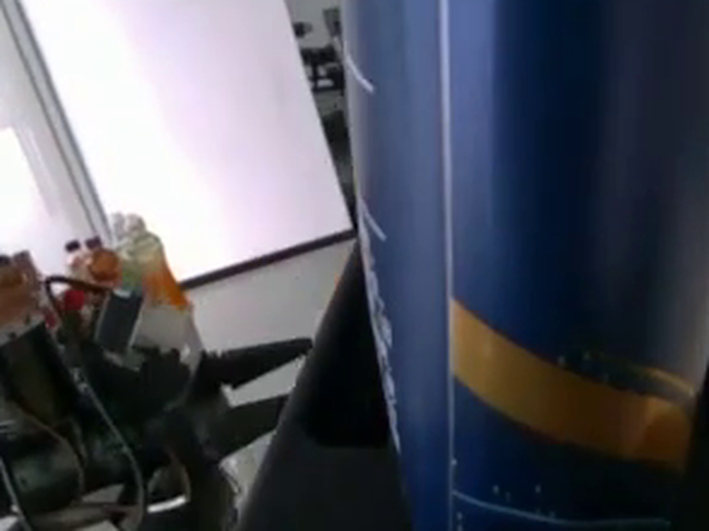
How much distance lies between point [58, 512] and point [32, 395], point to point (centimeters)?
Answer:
7.2
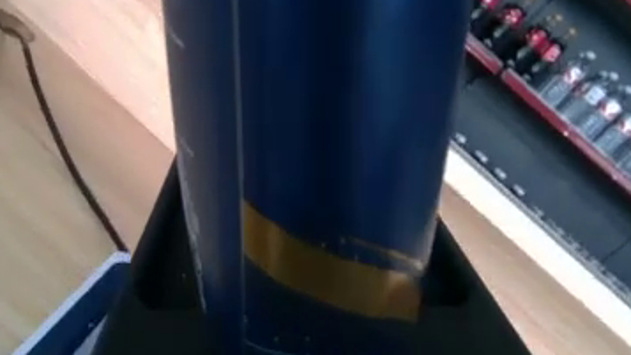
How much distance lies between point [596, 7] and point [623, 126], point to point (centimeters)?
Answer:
37.2
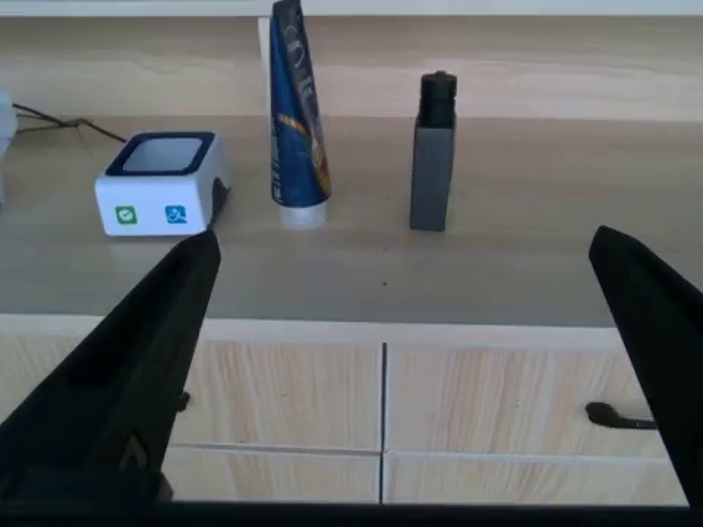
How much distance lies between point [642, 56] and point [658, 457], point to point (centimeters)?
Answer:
51.8
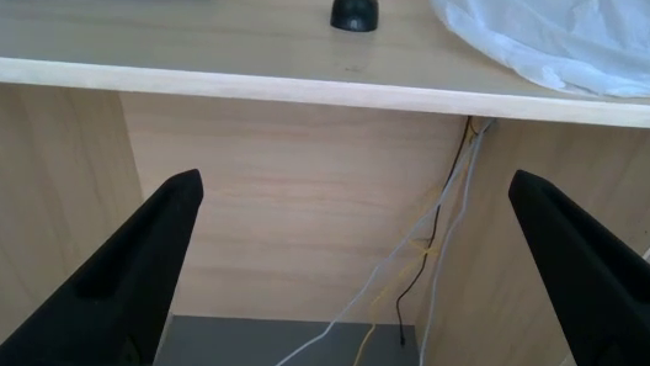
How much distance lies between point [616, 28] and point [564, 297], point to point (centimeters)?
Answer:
26.5
